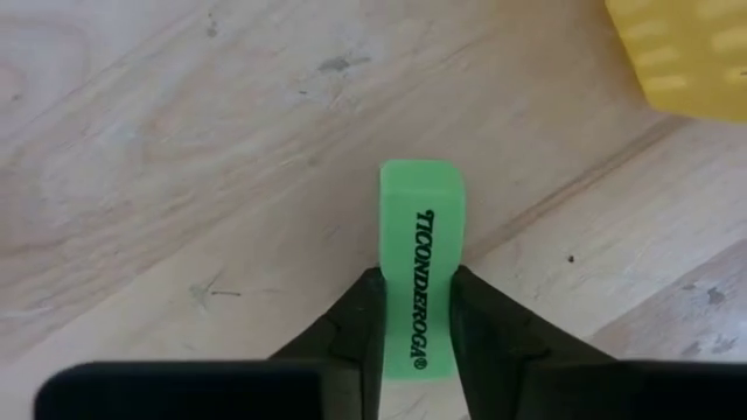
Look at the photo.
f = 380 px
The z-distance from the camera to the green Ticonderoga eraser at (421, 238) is 9.0 centimetres.
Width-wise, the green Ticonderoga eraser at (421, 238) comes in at 1.8 centimetres.
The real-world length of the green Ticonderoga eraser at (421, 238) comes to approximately 5.6 centimetres.
